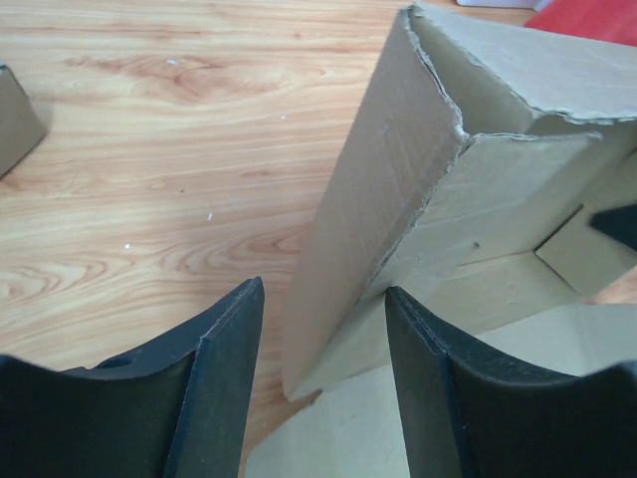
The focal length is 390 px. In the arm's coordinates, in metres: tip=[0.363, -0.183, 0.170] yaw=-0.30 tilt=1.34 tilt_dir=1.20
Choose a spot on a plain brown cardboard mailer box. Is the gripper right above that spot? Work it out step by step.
Plain brown cardboard mailer box: pixel (492, 138)
Spot straight below the gripper: (267, 357)
Error right in the picture: about 0.021 m
Error up in the picture: about 0.016 m
Picture right, in the arm's axes = (cos(yaw), sin(yaw)) = (cos(-0.30), sin(-0.30)) = (0.955, -0.296)
Picture up, in the arm's axes = (-sin(yaw), cos(yaw)) = (0.296, 0.955)
Move = error right * picture right + error up * picture up = 0.021 * (0.955, -0.296) + 0.016 * (0.296, 0.955) = (0.025, 0.009) m
New position = tip + move = (0.363, -0.183) + (0.025, 0.009) = (0.388, -0.174) m
Distance to move = sqrt(0.025^2 + 0.009^2) = 0.027 m
Lined up (within 0.02 m)? 0.027 >= 0.02, so no
